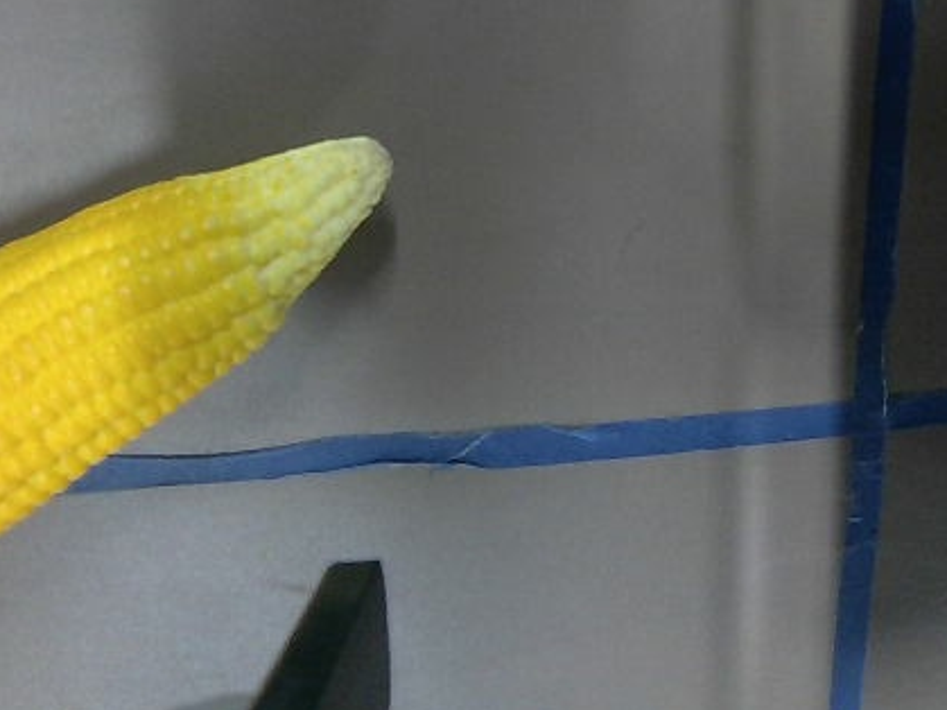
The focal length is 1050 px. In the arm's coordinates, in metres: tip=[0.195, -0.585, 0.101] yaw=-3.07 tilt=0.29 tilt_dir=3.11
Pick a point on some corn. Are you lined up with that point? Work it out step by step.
Corn: pixel (39, 356)
Where the gripper would land: (547, 375)
Gap right in the image ≈ -0.103 m
Gap up in the image ≈ 0.026 m
Image right, in the arm's axes = (cos(yaw), sin(yaw)) = (cos(-3.07), sin(-3.07)) = (-0.997, -0.072)
Image up, in the arm's axes = (-sin(yaw), cos(yaw)) = (0.072, -0.997)
Move = gap right × image right + gap up × image up = -0.103 × (-0.997, -0.072) + 0.026 × (0.072, -0.997) = (0.105, -0.019) m
New position = tip + move = (0.195, -0.585) + (0.105, -0.019) = (0.300, -0.604) m
Length of the move = √(0.105² + (-0.019)²) = 0.107 m
Lined up (within 0.02 m)? 0.107 ≥ 0.02, so no
